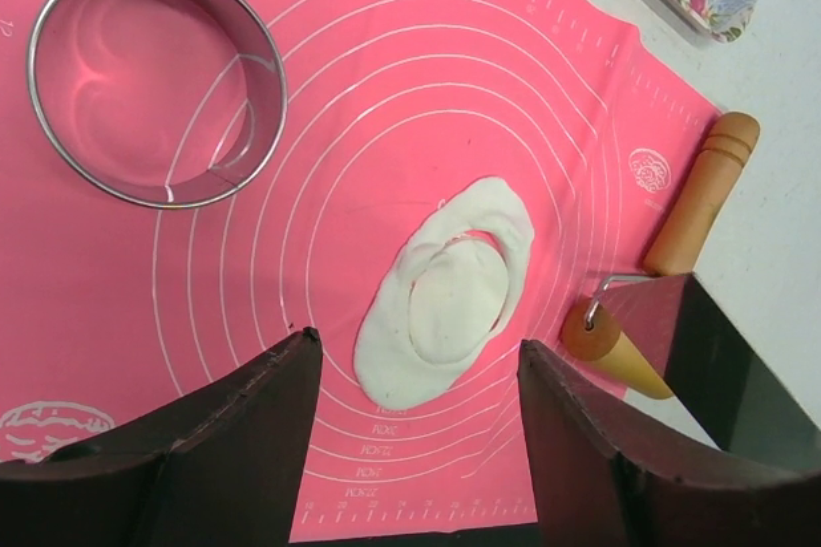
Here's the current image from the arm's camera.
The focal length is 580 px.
Suppose someone pokes the wooden rolling pin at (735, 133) so it slides right in the picture; does it go toward the centre or away from the centre of the frame? -> away from the centre
Sweeping a ruler's edge bottom-to-top across the picture, which object does it meet first, the wooden roller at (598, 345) or the wooden rolling pin? -> the wooden roller
Suppose the wooden rolling pin is pushed on its left side, camera view. Does it slide toward the wooden roller? -> no
If an object sitting exactly at the photo's centre swapped places with the wooden roller, which way would the wooden roller move, right or left? -> left
